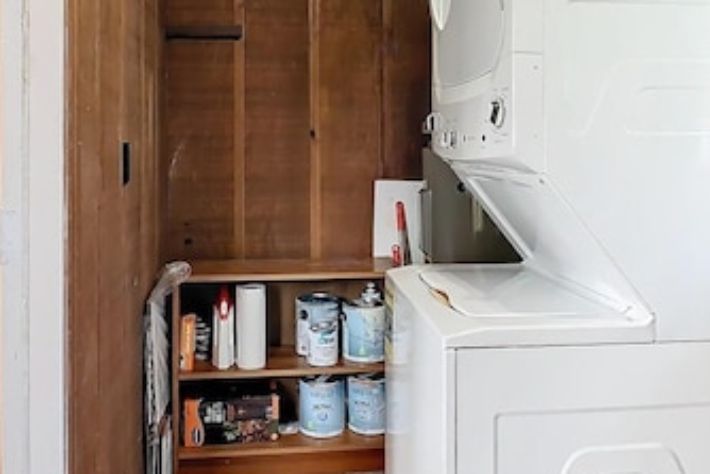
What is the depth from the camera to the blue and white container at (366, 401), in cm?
247.5
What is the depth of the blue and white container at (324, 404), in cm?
250.2
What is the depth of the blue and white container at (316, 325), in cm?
252.3
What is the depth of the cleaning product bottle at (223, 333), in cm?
247.3
